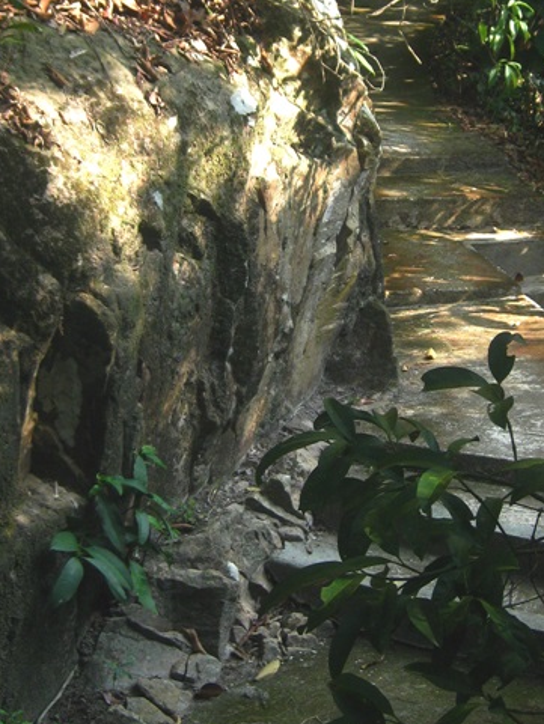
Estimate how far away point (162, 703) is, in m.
3.44
